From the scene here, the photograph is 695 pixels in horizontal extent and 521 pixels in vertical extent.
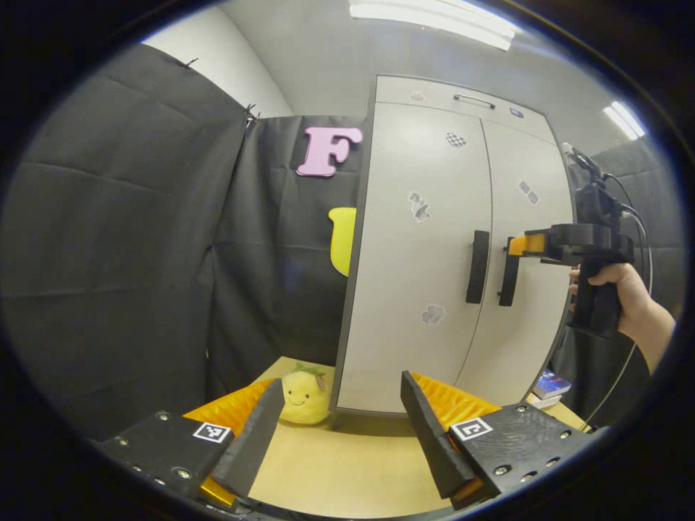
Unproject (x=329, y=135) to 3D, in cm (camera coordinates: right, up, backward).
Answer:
(-8.5, 72.9, -102.5)

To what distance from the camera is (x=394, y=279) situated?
441 millimetres

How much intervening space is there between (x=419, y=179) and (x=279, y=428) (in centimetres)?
79.6

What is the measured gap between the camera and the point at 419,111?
17.08 inches

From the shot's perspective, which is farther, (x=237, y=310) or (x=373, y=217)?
(x=237, y=310)

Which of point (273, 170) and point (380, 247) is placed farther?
point (273, 170)

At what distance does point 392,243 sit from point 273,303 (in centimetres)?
72.7

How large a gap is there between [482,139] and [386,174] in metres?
0.281

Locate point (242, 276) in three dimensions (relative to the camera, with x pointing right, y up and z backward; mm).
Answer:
(-478, -84, -972)

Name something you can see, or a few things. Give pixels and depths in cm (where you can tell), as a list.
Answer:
- tabletop (340,463)
- shoe cabinet (448,247): 42.8 cm
- yellow plush toy (305,396): 50.3 cm
- book (550,384)

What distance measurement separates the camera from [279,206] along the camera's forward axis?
0.997m

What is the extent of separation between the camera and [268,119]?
3.461 feet

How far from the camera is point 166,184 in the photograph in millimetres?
634

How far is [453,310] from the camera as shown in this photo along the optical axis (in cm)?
42.6

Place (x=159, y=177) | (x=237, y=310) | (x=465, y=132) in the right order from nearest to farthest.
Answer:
(x=465, y=132) → (x=159, y=177) → (x=237, y=310)

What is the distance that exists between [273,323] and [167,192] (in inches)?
30.86

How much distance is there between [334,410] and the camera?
1.496ft

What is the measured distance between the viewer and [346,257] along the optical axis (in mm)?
916
